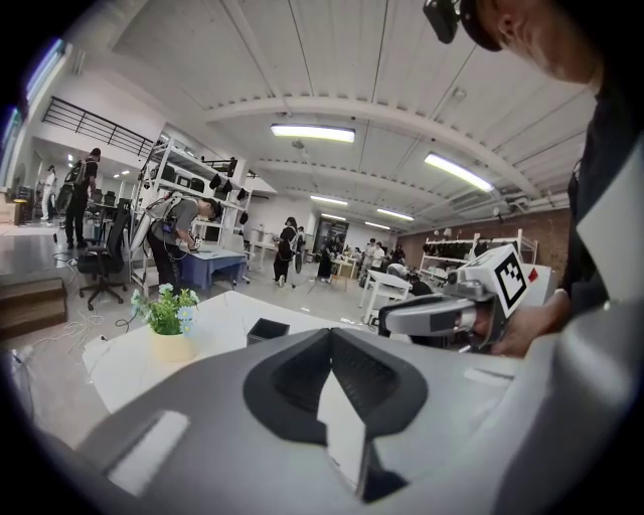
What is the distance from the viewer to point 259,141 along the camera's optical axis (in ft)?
8.451

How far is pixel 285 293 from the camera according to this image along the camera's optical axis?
280.6 centimetres

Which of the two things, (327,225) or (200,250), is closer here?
(200,250)

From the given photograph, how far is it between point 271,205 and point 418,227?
16.150 feet

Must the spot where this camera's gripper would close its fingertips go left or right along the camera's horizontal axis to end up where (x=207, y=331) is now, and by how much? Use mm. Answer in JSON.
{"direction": "left", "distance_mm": 387}

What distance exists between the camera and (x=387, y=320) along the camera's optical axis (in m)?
0.158

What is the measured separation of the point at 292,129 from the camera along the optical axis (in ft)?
5.525

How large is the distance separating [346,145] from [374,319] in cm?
301.3

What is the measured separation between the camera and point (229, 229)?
10.421ft

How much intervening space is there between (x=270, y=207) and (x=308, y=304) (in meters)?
3.602

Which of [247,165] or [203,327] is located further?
[247,165]

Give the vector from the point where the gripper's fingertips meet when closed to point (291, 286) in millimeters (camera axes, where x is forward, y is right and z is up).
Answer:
(3190, -739, -631)

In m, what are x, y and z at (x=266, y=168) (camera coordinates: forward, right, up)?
(3.596, -1.552, 2.340)

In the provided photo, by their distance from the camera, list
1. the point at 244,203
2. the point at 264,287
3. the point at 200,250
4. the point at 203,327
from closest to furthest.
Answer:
the point at 203,327 → the point at 200,250 → the point at 264,287 → the point at 244,203

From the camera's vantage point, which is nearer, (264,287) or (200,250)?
(200,250)

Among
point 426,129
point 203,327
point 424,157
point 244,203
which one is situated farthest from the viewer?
point 244,203

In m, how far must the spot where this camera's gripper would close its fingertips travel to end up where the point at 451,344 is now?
0.177

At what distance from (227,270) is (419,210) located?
5156mm

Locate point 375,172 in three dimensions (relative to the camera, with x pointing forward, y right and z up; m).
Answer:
(3.043, 1.153, 1.858)

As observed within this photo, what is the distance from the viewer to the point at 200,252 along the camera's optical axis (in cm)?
159.6

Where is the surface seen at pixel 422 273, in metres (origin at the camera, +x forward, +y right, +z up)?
(4.246, 3.059, -0.550)

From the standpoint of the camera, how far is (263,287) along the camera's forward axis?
2.808 meters

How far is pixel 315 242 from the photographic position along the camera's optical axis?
4.864 m

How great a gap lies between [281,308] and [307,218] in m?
4.147

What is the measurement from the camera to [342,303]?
2.988 meters

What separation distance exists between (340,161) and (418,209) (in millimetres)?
2925

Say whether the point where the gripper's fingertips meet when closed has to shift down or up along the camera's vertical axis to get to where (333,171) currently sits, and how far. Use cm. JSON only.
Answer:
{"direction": "up", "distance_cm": 206.5}
